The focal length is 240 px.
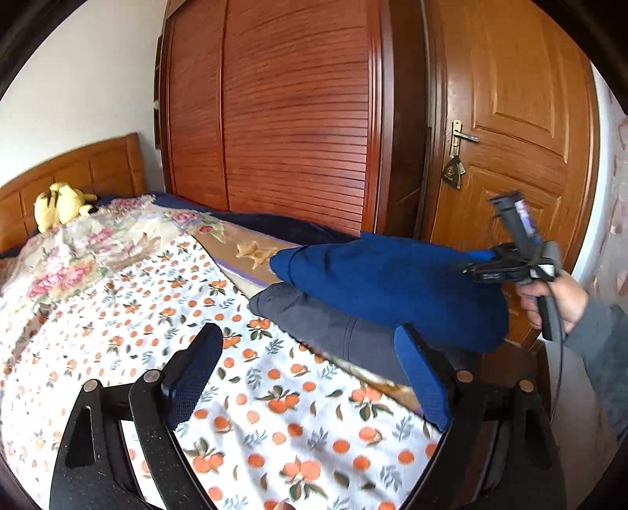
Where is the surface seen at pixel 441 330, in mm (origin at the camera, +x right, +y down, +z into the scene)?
(158, 80, 248)

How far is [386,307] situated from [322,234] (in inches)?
15.31

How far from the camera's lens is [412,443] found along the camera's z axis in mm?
214

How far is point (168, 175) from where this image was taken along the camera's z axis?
4.436ft

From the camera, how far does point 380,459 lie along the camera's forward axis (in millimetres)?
206

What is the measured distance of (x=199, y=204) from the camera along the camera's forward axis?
1.201 metres

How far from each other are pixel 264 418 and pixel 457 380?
0.905 ft

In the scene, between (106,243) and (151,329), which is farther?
(106,243)

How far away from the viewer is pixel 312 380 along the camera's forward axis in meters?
0.322

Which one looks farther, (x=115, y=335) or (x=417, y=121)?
(x=417, y=121)

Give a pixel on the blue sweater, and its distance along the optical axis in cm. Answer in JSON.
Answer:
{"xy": [393, 283], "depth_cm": 29.8}

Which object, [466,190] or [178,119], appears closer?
[466,190]

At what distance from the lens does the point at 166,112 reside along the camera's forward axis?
112.5 centimetres

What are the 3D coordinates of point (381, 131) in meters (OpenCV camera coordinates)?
(0.184, -0.331, 0.525)

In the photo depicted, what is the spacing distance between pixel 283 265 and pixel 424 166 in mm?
911

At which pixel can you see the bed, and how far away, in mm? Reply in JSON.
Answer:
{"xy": [275, 432], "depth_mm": 248}

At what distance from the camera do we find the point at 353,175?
63.5cm

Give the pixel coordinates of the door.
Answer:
(522, 98)

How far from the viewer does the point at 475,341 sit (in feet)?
0.738

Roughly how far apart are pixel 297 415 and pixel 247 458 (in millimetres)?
90
